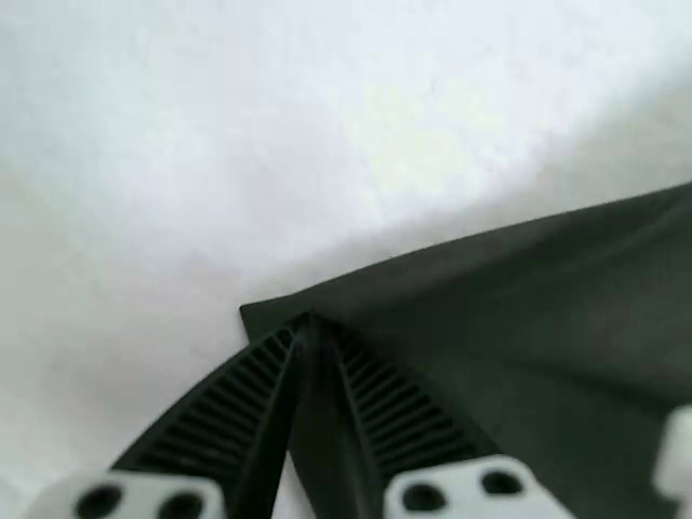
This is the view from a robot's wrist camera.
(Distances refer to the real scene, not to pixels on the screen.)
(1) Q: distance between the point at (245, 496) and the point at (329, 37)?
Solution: 3.5 inches
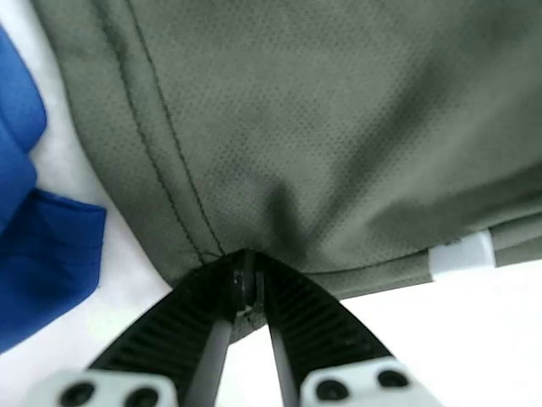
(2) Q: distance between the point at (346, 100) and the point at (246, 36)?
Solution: 1.5 inches
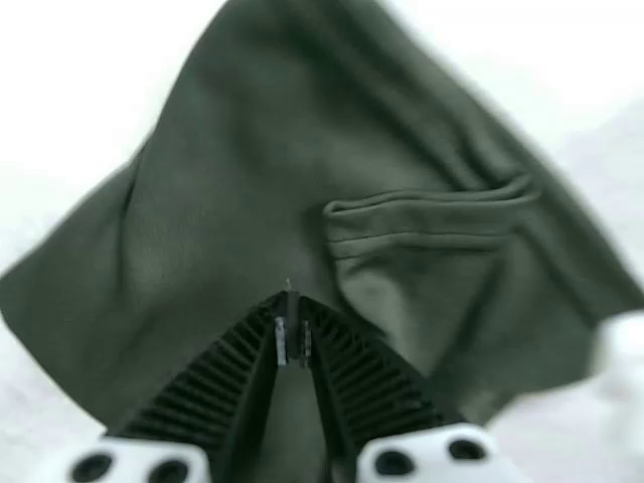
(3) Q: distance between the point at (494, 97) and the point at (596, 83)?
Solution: 1.3 inches
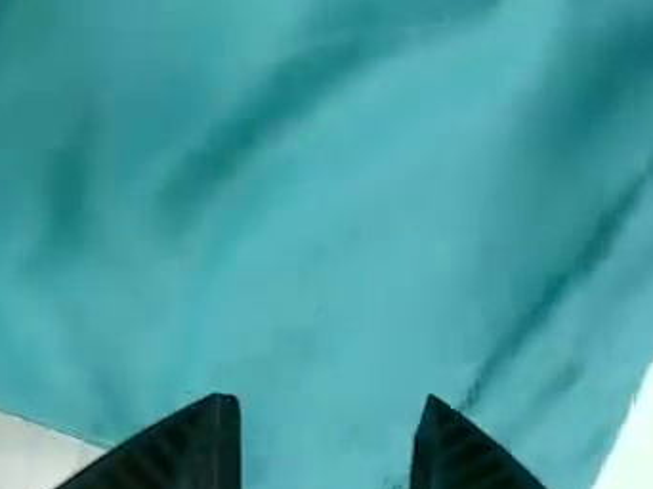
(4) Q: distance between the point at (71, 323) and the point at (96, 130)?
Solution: 1.6 inches
